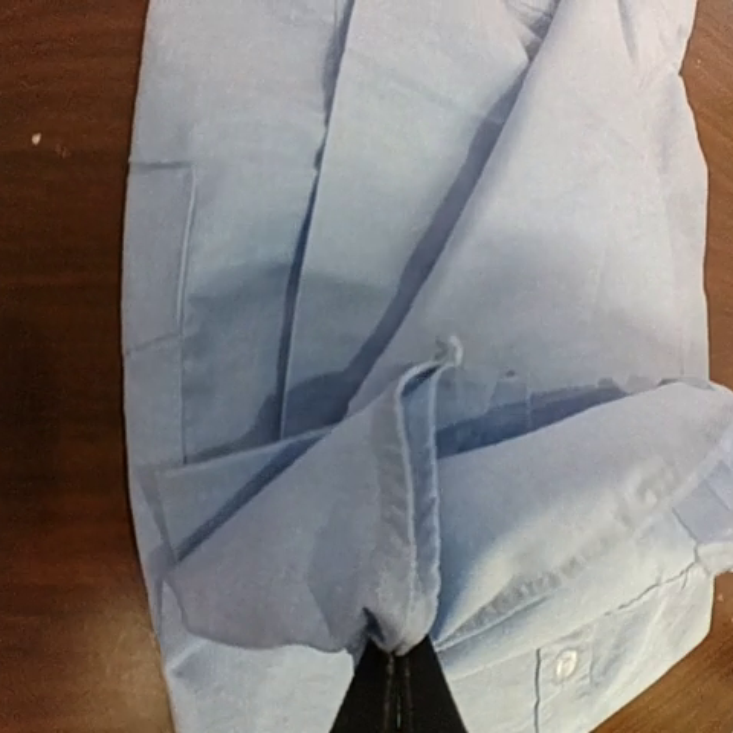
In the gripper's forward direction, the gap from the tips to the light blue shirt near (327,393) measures six centimetres.
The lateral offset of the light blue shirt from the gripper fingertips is two centimetres to the left.
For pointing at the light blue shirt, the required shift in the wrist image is up.
